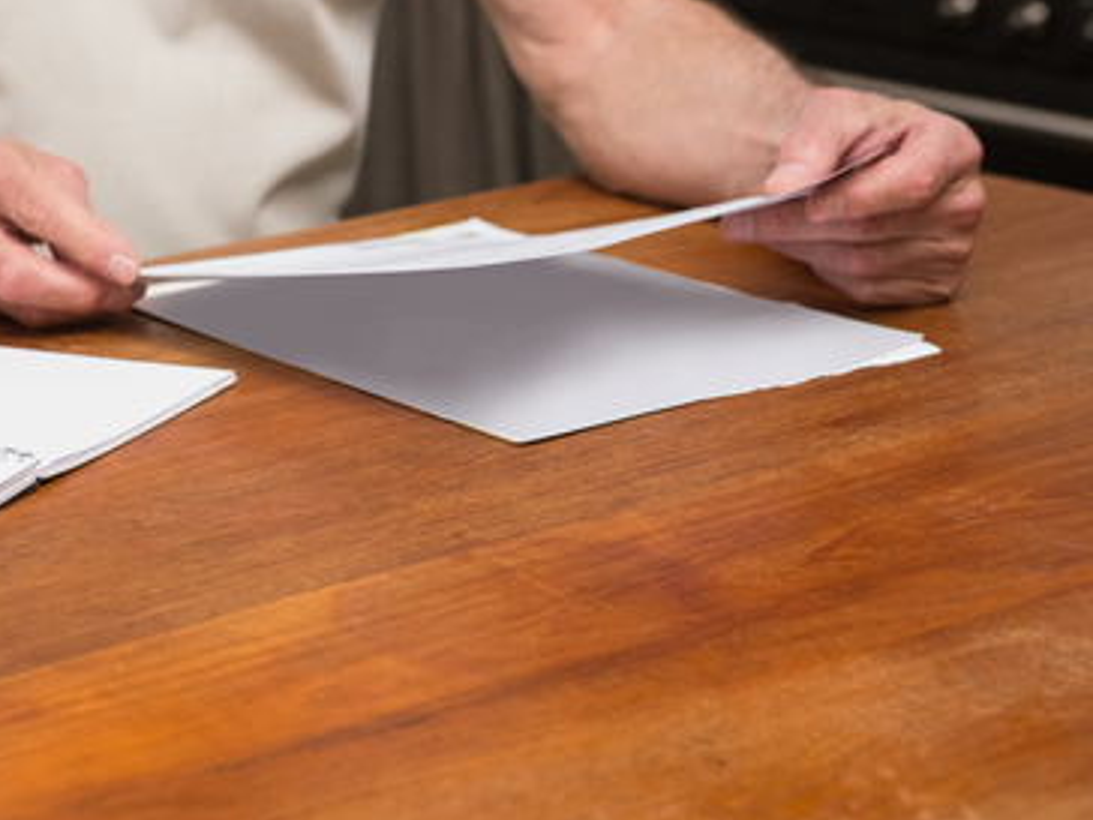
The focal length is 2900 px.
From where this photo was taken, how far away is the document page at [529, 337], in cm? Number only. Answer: 126.4
